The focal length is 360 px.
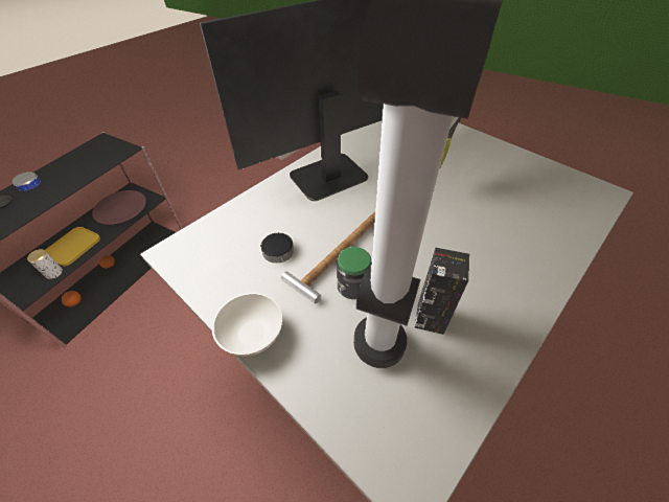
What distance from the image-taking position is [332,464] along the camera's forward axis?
131.0cm

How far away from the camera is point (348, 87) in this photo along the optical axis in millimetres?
977

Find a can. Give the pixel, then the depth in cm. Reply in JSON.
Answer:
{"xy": [277, 247], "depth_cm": 92.3}

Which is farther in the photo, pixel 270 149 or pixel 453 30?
pixel 270 149

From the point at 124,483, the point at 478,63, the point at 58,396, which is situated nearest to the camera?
the point at 478,63

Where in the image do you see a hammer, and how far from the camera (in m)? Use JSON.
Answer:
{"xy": [325, 264], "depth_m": 0.900}

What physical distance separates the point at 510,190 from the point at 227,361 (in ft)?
4.28

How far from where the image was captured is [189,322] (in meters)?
1.70

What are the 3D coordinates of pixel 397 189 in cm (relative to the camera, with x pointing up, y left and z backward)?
(6.6, -6.9, -38.7)

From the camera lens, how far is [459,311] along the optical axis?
32.88 inches

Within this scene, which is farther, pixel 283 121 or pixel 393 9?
pixel 283 121

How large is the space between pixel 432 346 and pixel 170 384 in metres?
1.22

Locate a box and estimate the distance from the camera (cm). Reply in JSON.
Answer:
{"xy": [442, 290], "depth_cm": 68.0}

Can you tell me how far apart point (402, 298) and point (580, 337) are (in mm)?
1485

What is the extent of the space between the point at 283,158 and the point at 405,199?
2274 mm

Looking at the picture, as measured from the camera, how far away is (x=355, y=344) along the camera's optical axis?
0.75 metres

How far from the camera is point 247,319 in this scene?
820mm

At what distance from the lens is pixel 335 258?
918 millimetres

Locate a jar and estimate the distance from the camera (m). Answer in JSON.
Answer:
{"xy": [351, 271], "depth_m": 0.777}

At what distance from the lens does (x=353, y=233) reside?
0.96 metres

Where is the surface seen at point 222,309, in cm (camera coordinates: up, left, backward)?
(-12.8, 24.7, -78.7)
